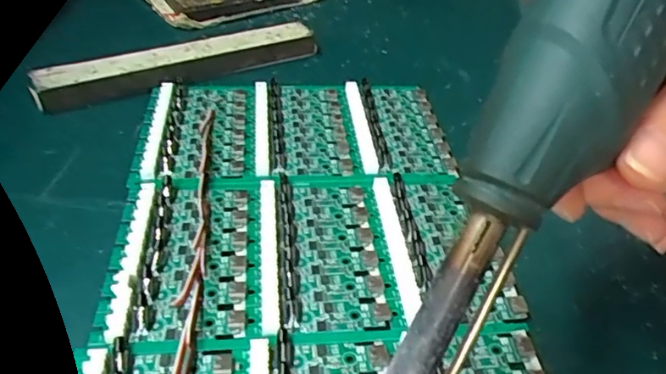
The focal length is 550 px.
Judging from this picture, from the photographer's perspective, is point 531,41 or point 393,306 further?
point 393,306

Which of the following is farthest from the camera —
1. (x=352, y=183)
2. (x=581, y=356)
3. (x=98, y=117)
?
(x=98, y=117)

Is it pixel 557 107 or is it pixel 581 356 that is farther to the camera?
pixel 581 356

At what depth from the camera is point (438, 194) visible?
12.16 inches

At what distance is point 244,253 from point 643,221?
6.73 inches

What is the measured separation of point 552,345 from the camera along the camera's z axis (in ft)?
0.781

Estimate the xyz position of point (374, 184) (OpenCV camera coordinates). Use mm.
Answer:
(23, -1, 307)

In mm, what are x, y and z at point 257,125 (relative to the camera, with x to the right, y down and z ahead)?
(-48, -39, 345)

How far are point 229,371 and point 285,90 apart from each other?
215 mm

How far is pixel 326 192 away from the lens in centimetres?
30.5

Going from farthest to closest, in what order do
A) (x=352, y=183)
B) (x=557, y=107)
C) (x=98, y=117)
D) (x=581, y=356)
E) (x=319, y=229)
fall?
(x=98, y=117), (x=352, y=183), (x=319, y=229), (x=581, y=356), (x=557, y=107)

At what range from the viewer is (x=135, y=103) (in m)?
0.364

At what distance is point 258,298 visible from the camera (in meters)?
0.245

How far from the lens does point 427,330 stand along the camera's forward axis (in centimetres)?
16.0

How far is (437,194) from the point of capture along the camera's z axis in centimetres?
30.9

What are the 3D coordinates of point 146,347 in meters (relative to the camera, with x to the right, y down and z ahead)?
(-0.077, 0.066, 0.224)

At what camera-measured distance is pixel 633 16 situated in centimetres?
14.5

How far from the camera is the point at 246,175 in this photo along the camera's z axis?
0.312 meters

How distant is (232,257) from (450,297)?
132 millimetres

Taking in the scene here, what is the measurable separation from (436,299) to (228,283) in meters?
0.120

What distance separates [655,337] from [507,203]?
5.78 inches

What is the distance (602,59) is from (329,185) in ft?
0.604

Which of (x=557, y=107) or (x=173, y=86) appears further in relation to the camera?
(x=173, y=86)
